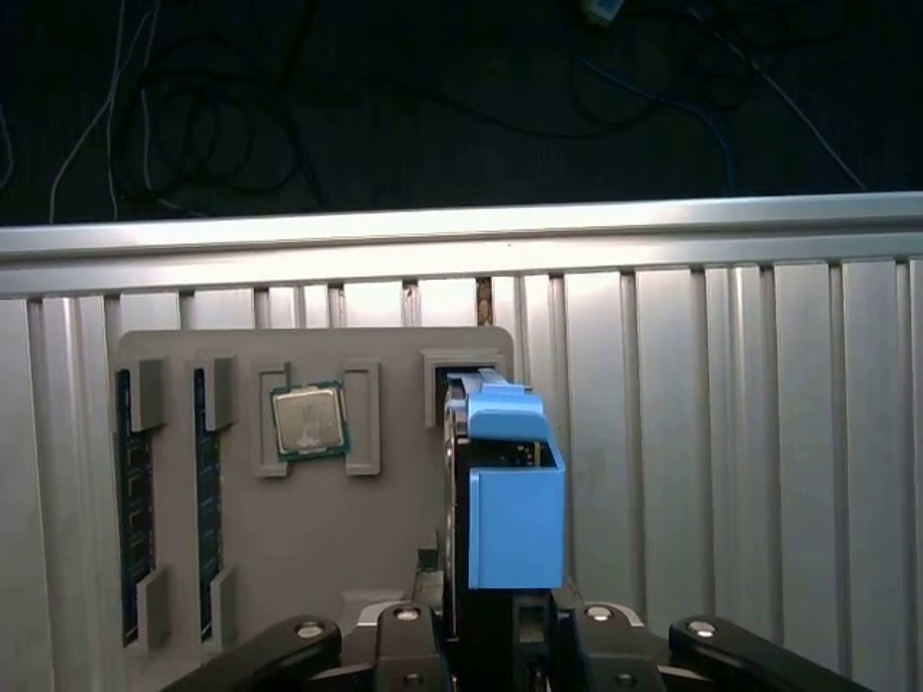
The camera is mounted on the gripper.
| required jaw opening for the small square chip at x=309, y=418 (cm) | 3.5 |
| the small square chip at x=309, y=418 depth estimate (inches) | 11.3 |
